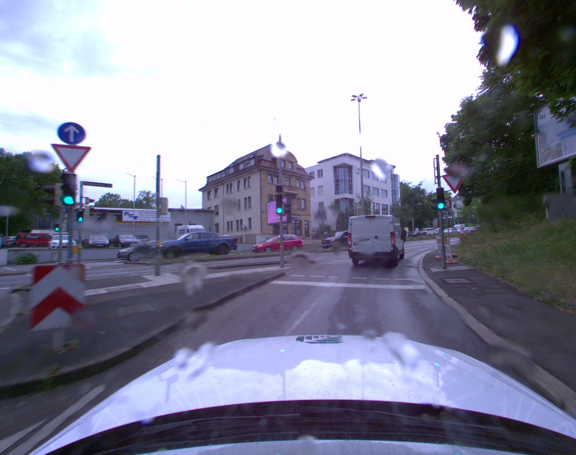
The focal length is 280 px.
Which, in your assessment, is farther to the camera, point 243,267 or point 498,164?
point 498,164

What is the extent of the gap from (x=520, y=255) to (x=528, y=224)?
6803 mm

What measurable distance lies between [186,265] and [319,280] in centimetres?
814

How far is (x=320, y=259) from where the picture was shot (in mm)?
14545

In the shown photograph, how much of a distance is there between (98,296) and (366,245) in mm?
9569

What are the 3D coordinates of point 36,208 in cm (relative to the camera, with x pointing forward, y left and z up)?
(6091, 4914, 373)

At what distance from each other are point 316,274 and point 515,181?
16.5 meters

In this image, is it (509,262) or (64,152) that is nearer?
(509,262)

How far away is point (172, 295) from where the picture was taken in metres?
6.63

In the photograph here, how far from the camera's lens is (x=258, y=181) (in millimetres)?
42850

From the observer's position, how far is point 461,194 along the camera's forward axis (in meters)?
21.5

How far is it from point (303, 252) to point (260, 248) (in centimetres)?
374

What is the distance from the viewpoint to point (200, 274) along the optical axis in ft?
32.9

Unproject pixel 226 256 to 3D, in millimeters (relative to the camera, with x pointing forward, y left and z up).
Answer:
(17805, 3694, -1740)

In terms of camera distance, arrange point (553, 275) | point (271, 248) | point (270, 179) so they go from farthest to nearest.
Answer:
point (270, 179), point (271, 248), point (553, 275)

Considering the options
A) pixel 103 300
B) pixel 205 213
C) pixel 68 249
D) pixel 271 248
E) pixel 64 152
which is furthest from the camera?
pixel 205 213

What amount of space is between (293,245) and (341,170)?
36646 mm

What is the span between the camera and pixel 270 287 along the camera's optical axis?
7619 mm

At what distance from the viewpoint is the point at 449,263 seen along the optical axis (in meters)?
10.9

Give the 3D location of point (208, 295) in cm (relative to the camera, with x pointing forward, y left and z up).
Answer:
(630, 169, -145)

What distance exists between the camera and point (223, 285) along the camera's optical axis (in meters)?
7.54

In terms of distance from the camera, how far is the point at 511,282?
21.5 ft

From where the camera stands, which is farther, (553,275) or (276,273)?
(276,273)
